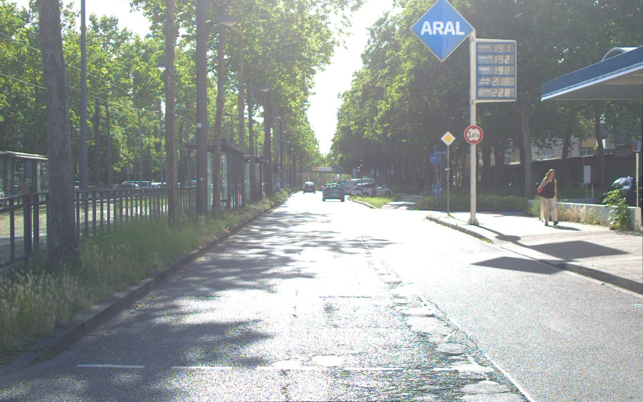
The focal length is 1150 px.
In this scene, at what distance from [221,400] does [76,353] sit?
2557 mm

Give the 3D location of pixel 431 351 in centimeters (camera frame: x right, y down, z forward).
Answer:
(101, 138, 1032)

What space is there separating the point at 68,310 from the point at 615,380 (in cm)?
510

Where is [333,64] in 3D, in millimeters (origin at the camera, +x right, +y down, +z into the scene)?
(762, -7241, 63275)

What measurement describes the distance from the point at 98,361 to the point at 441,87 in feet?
227

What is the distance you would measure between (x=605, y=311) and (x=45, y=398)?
791 centimetres

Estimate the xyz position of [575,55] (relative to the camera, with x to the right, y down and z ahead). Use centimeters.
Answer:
(1571, -863, 7046)

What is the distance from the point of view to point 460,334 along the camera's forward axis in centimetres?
1139

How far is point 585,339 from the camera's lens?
11192 millimetres

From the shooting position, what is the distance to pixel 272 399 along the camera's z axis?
7.99m

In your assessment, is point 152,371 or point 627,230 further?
point 627,230

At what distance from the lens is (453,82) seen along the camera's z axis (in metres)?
75.7

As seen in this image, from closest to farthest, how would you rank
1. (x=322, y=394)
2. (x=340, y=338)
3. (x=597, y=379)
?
(x=322, y=394), (x=597, y=379), (x=340, y=338)

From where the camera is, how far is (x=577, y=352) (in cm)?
1045

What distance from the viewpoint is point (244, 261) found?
832 inches

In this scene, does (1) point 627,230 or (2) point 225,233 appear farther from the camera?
(1) point 627,230

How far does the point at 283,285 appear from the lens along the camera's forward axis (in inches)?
654

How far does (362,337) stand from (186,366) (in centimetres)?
236

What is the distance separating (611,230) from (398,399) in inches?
900

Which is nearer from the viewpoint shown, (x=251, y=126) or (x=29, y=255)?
(x=29, y=255)

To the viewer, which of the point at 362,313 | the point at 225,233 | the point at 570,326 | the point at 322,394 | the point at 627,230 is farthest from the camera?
the point at 627,230

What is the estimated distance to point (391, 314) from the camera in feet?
43.0

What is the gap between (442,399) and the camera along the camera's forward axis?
8.14 metres
